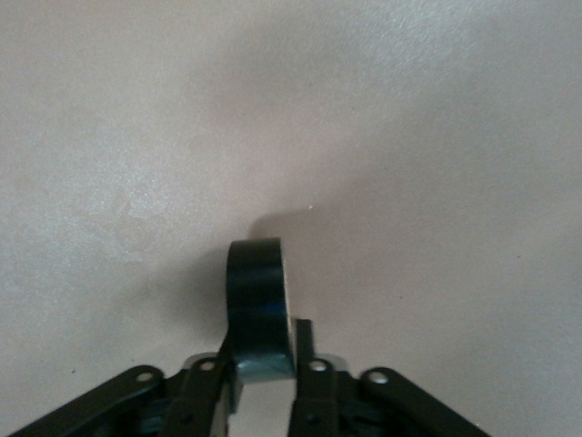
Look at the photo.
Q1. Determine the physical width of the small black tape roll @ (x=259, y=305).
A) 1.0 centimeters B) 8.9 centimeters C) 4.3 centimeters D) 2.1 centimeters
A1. D

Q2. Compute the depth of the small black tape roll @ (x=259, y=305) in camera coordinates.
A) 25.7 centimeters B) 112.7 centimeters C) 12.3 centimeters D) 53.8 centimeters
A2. C

